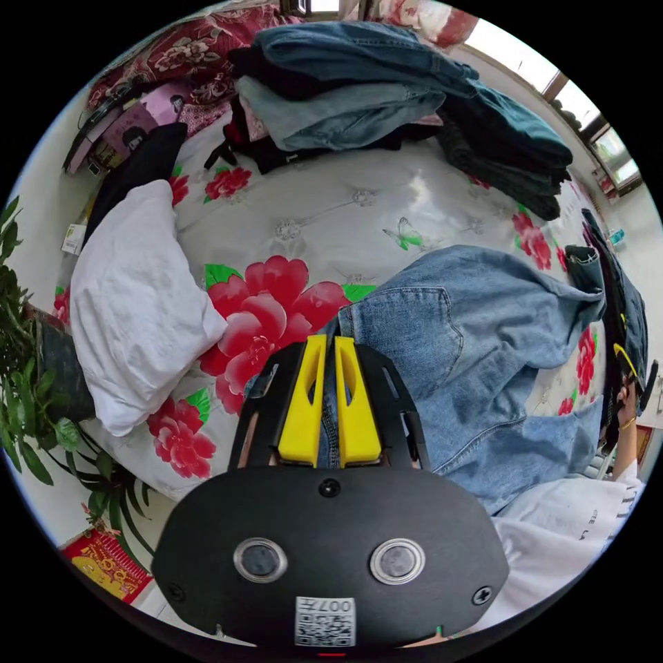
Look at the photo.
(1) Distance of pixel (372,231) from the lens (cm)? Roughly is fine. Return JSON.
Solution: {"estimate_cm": 26}
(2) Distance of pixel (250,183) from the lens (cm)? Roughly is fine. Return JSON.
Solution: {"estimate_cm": 26}
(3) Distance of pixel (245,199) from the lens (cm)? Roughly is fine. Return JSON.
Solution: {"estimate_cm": 26}
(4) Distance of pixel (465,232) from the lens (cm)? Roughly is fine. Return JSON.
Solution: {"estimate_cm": 27}
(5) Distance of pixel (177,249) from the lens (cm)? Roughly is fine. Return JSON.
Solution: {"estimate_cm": 17}
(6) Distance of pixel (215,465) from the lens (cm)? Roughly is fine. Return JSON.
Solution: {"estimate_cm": 23}
